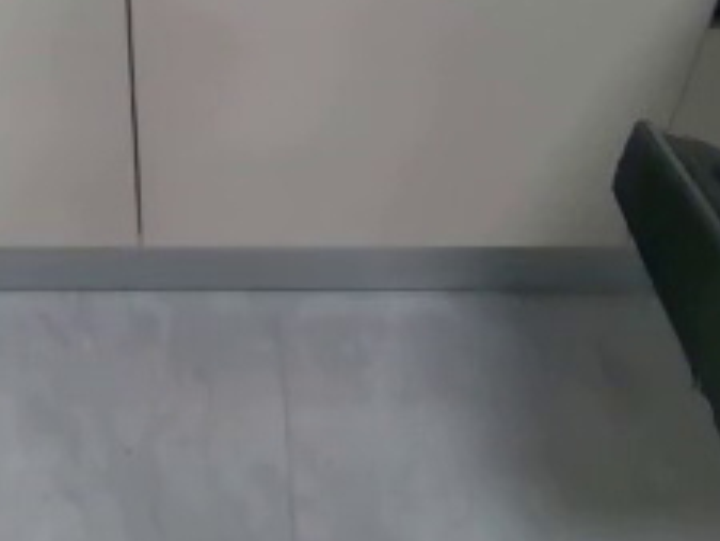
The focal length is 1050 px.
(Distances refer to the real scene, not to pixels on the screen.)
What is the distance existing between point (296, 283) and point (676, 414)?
0.358m

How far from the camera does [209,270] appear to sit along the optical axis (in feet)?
3.328

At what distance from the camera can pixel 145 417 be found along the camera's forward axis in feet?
3.024

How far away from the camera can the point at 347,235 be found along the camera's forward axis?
3.013 ft

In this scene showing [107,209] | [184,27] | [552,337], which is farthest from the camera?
[552,337]

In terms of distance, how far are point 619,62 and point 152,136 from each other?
1.162ft

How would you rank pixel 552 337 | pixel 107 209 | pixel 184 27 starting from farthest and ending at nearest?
pixel 552 337, pixel 107 209, pixel 184 27

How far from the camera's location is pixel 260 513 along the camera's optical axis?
34.20 inches

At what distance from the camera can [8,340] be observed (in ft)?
3.149

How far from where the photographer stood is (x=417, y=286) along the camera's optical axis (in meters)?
1.057

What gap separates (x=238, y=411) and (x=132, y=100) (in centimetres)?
30.9

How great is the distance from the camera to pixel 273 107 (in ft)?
2.630

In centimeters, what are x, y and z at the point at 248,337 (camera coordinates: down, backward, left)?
(6.4, -100.3, 11.3)

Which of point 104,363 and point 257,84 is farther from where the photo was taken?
point 104,363

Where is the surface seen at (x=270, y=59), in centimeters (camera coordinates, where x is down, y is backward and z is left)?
(-15.6, -76.7, 7.0)

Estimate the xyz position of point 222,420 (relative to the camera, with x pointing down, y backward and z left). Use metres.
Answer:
(0.133, -0.930, 0.127)

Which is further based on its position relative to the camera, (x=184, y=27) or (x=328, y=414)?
(x=328, y=414)

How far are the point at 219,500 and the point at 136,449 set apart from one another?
0.088m

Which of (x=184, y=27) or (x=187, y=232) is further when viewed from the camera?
(x=187, y=232)

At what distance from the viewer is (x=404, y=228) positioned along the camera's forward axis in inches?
36.17

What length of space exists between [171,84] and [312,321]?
328mm

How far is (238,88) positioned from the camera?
0.784m

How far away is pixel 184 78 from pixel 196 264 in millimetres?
274
